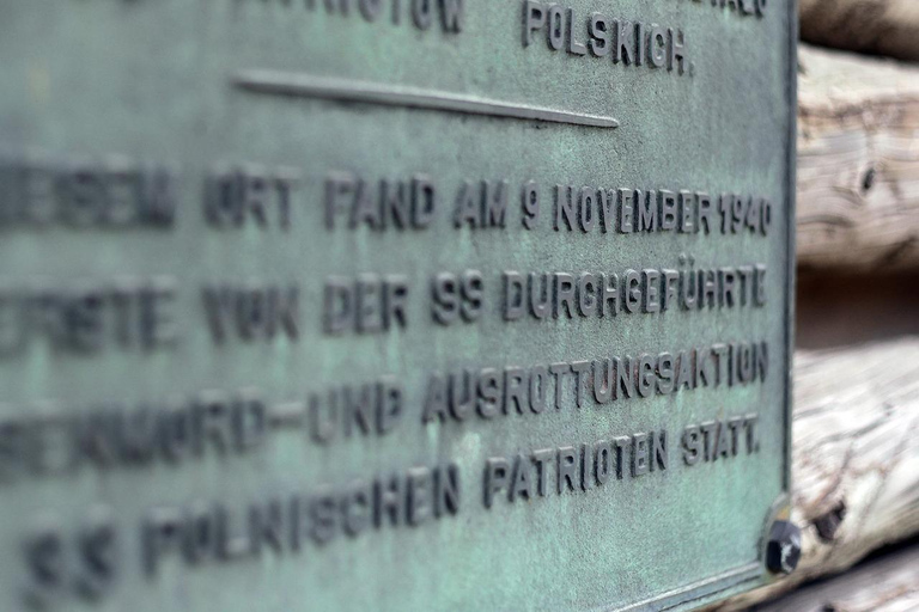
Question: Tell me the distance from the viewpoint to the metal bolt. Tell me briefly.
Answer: It's 20.2 inches away.

